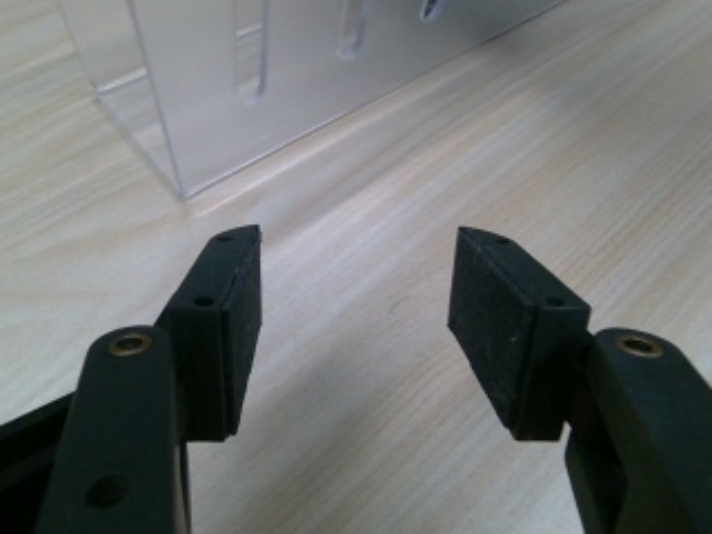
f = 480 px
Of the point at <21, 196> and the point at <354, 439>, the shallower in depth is the point at <354, 439>.
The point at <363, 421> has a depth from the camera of 12.4 cm.
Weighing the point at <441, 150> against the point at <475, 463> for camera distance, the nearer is the point at <475, 463>.
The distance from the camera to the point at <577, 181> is 18.1 cm.
